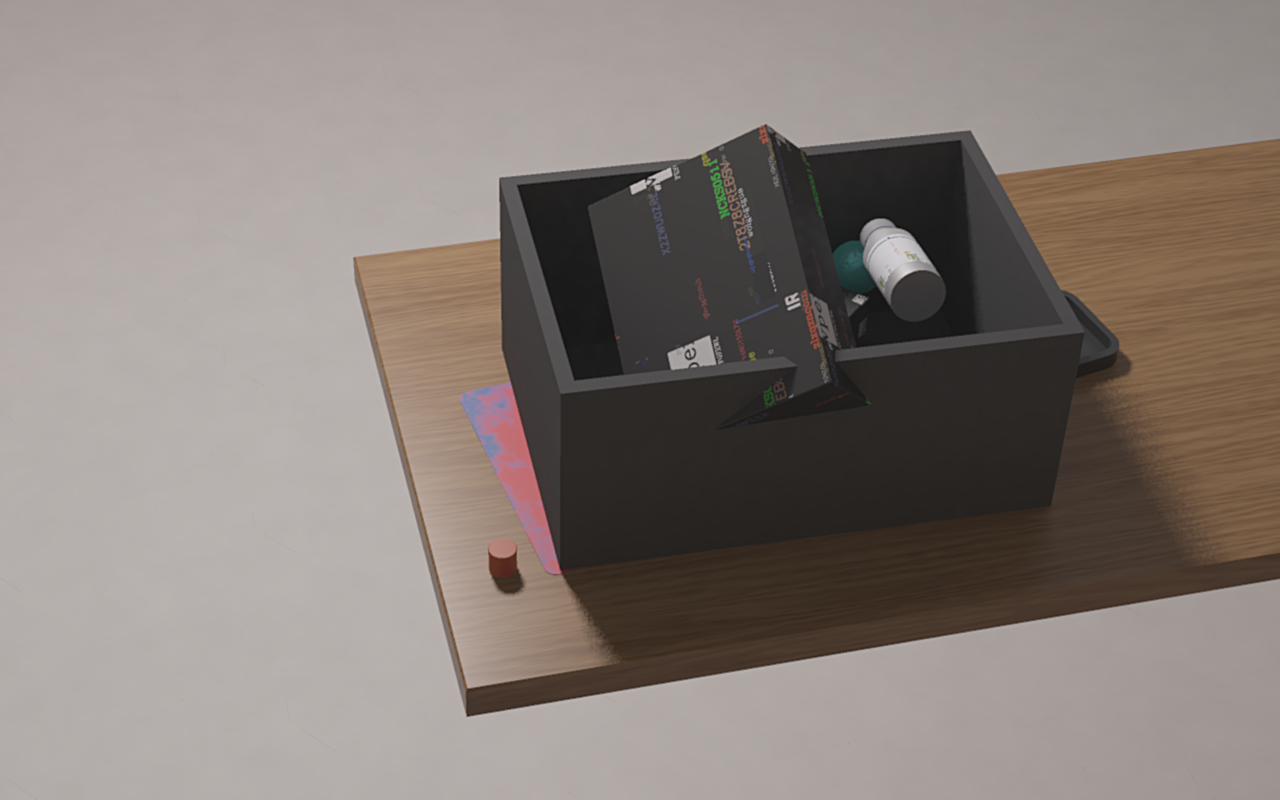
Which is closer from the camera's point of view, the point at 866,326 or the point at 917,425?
the point at 917,425

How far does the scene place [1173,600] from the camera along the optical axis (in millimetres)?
2685

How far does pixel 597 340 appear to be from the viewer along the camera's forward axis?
1.886 meters

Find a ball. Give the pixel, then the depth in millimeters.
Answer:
(852, 268), 1823 millimeters

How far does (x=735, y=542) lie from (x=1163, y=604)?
1.113 meters

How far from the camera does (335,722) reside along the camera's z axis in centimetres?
251.1

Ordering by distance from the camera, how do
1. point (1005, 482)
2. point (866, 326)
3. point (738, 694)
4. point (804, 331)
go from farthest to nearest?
point (738, 694), point (866, 326), point (1005, 482), point (804, 331)

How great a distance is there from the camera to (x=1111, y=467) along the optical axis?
179.6 centimetres

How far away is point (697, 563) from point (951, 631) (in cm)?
19.2

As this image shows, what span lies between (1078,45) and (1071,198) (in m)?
1.608

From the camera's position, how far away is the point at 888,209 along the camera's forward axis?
186.1 centimetres

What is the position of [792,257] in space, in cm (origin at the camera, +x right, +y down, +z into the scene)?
(10.8, -10.1, 163.5)

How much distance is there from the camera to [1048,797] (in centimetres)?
245.7

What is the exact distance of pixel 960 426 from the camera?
1.684 meters

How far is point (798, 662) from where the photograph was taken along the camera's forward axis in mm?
2596

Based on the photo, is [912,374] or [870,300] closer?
[912,374]

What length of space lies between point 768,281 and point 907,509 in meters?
0.217

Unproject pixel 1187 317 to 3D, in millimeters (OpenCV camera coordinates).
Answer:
(460, -69, 1942)

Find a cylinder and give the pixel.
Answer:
[502,558]
